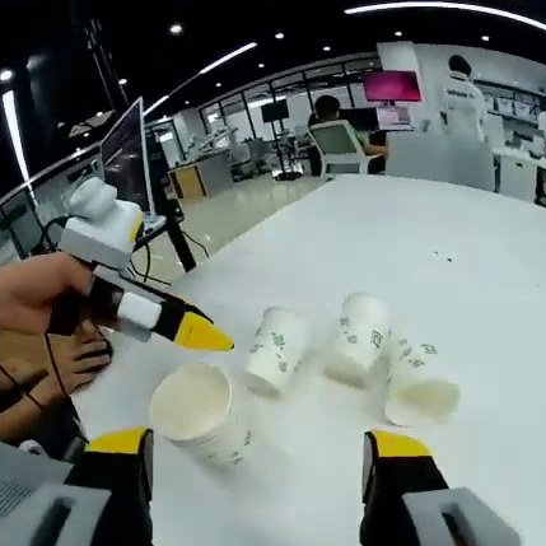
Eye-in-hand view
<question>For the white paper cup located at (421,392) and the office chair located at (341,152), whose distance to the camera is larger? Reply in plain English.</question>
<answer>It's the office chair.</answer>
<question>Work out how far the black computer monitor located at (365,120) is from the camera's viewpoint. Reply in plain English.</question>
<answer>I'd say 323.7 centimeters.</answer>
